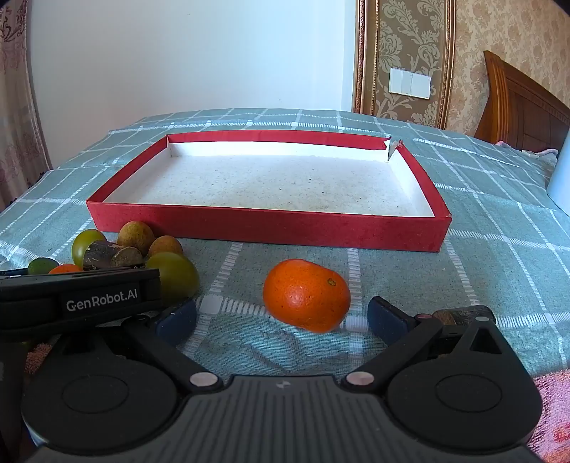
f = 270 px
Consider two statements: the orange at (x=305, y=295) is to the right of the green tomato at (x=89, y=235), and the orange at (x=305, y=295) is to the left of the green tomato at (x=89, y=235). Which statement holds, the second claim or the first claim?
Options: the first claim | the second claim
the first claim
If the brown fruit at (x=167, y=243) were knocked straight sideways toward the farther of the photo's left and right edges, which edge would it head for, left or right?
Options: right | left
right
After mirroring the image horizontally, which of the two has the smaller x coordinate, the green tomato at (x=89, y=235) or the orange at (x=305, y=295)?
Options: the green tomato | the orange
the orange
